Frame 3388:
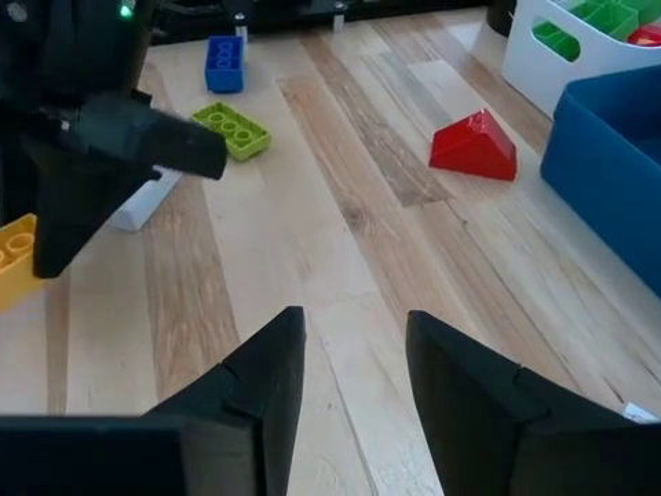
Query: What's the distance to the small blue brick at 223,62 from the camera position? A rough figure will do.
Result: 0.40 metres.
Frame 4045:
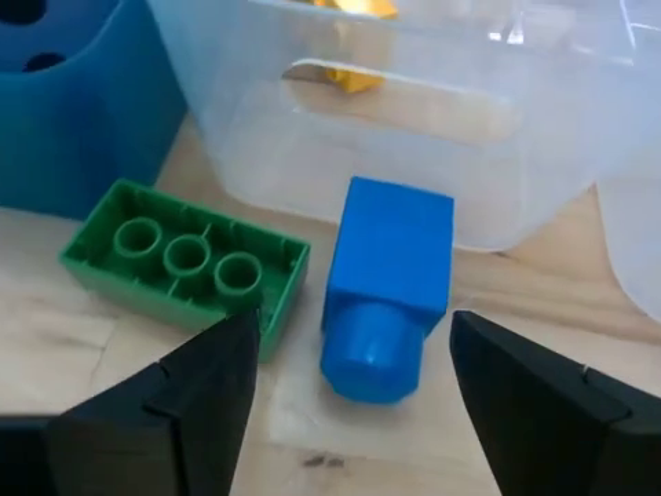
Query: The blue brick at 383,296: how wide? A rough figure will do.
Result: 0.03 metres.
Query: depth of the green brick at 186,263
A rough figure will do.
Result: 0.13 metres.
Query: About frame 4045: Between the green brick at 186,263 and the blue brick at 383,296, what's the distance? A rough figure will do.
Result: 0.06 metres.
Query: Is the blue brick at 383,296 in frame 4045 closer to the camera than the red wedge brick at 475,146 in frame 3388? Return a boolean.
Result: True
